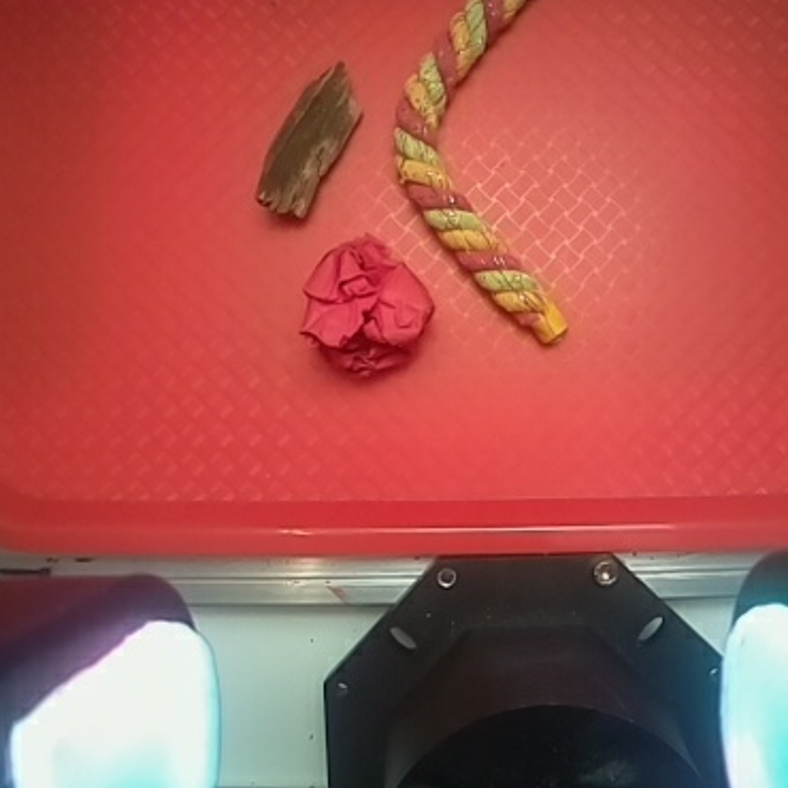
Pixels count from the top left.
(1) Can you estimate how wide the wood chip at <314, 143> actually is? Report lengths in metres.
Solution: About 0.026 m, judging by the image.
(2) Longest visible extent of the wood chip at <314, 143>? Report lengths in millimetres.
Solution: Around 65 mm long.
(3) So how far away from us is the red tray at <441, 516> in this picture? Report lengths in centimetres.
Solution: 26.9 cm or so.
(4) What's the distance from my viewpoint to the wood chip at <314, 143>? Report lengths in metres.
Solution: That's 0.279 m.
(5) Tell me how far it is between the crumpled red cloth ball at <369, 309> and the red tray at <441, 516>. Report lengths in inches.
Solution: Roughly 3.3 in.
